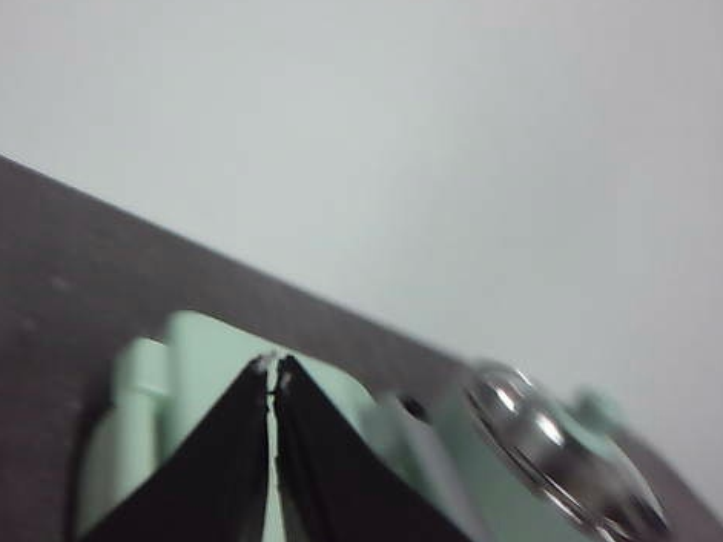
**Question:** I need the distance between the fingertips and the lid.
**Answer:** 39.6 centimetres

